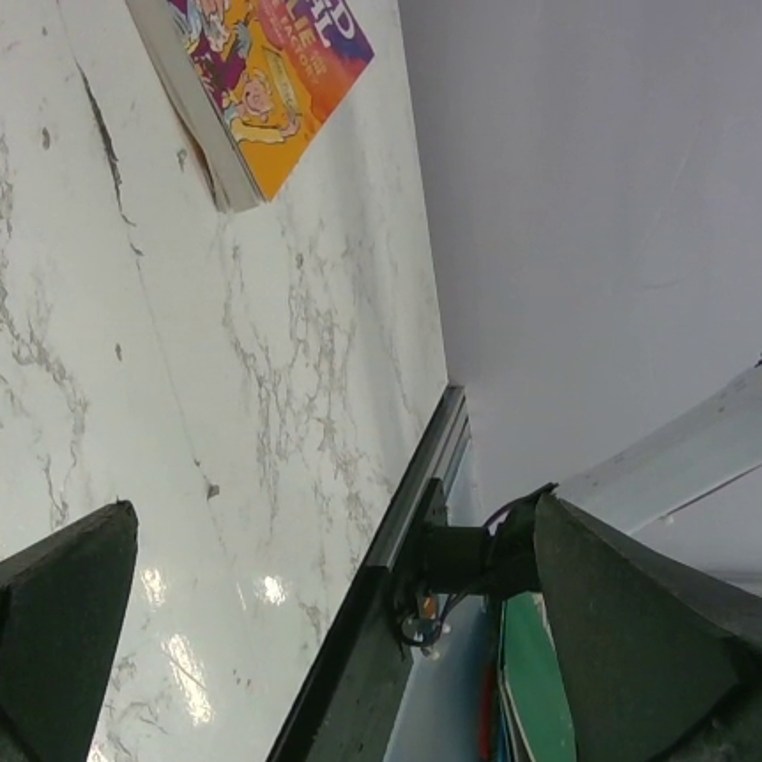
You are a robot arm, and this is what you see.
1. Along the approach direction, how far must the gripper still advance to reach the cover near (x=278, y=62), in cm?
28.9cm.
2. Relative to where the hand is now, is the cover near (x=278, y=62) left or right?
Left.
